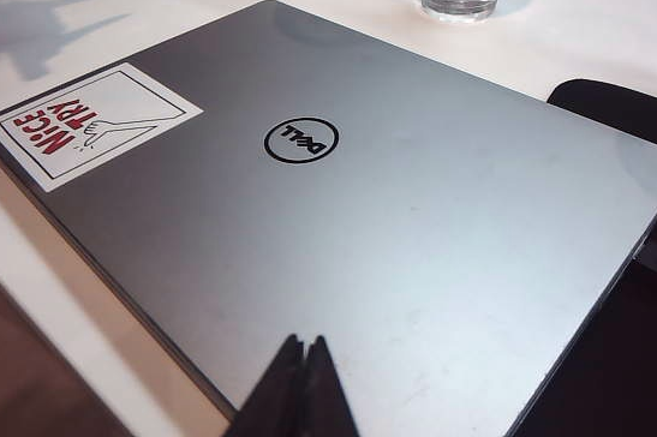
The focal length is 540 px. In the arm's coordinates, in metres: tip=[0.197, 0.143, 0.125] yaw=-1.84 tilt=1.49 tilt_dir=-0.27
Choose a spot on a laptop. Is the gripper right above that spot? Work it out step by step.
Laptop: at (365, 222)
Where the gripper would land: below the picture
Error right in the picture ≈ 0.010 m
Error up in the picture ≈ 0.119 m
Picture right, in the arm's axes = (cos(yaw), sin(yaw)) = (cos(-1.84), sin(-1.84)) = (-0.266, -0.964)
Picture up, in the arm's axes = (-sin(yaw), cos(yaw)) = (0.964, -0.266)
Move = error right × picture right + error up × picture up = 0.010 × (-0.266, -0.964) + 0.119 × (0.964, -0.266) = (0.112, -0.041) m
New position = tip + move = (0.197, 0.143) + (0.112, -0.041) = (0.309, 0.102) m
Distance to move = √(0.112² + (-0.041)²) = 0.119 m
Lined up (within 0.02 m)? 0.119 ≥ 0.02, so no
